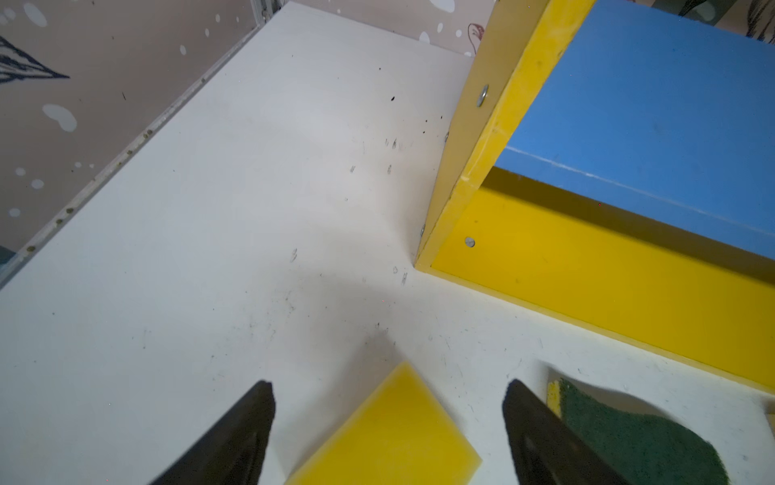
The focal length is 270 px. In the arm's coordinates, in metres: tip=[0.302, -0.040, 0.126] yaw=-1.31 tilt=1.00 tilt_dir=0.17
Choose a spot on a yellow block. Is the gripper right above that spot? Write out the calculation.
Yellow block: pixel (668, 302)
Going straight down, the gripper lands at: (362, 399)
Offset right in the picture: about 0.277 m
Offset up in the picture: about 0.073 m
Picture right, in the arm's axes = (cos(yaw), sin(yaw)) = (cos(-1.31), sin(-1.31)) = (0.258, -0.966)
Picture up, in the arm's axes = (-sin(yaw), cos(yaw)) = (0.966, 0.258)
Move = offset right * picture right + offset up * picture up = 0.277 * (0.258, -0.966) + 0.073 * (0.966, 0.258) = (0.142, -0.249) m
Goal = tip + move = (0.302, -0.040) + (0.142, -0.249) = (0.444, -0.289) m
Distance to move = sqrt(0.142^2 + (-0.249)^2) = 0.287 m
Lined up (within 0.02 m)? 0.287 >= 0.02, so no
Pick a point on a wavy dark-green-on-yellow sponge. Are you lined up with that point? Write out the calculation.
Wavy dark-green-on-yellow sponge: pixel (655, 452)
Going straight down, the gripper lands at: (362, 399)
Offset right in the picture: about 0.198 m
Offset up in the picture: about -0.029 m
Picture right, in the arm's axes = (cos(yaw), sin(yaw)) = (cos(-1.31), sin(-1.31)) = (0.258, -0.966)
Picture up, in the arm's axes = (-sin(yaw), cos(yaw)) = (0.966, 0.258)
Move = offset right * picture right + offset up * picture up = 0.198 * (0.258, -0.966) + (-0.029) * (0.966, 0.258) = (0.023, -0.199) m
Goal = tip + move = (0.302, -0.040) + (0.023, -0.199) = (0.325, -0.239) m
Distance to move = sqrt(0.023^2 + (-0.199)^2) = 0.200 m
Lined up (within 0.02 m)? 0.200 >= 0.02, so no
